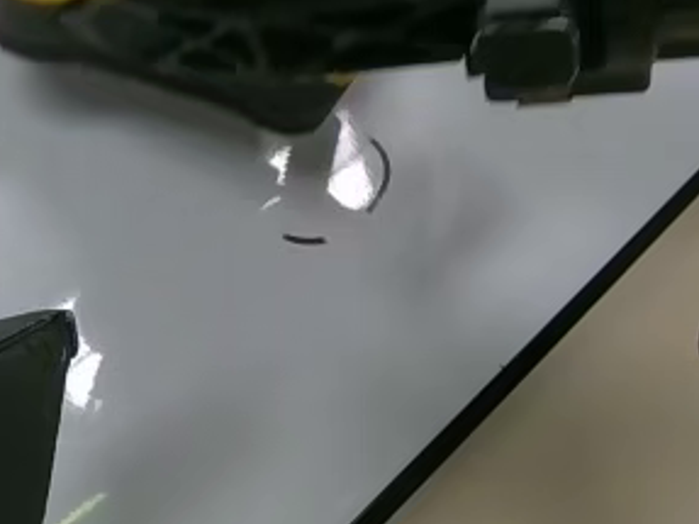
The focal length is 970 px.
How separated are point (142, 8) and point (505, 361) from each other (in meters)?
0.122

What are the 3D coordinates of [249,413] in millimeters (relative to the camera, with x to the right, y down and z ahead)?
(-21, 32, 204)

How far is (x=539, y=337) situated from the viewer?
236 mm

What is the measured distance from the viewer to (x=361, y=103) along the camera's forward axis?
0.242m

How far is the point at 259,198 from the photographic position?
0.734 feet

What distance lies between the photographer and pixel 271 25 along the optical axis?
0.153 m

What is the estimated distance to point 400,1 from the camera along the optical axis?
5.80 inches

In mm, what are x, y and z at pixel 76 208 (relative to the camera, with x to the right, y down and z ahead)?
(-59, -12, 206)

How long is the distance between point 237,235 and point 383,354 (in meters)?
0.043

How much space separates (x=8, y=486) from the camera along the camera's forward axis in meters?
0.081

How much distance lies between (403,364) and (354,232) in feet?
0.109

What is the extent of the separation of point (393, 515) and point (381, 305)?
0.161ft

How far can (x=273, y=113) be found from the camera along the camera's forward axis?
0.194 meters

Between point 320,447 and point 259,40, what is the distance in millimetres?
91

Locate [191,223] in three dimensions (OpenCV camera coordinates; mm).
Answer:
(-36, -9, 215)

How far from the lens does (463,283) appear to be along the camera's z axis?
0.769 ft

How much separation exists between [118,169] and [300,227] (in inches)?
1.72

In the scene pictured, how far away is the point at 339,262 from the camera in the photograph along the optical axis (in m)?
0.226
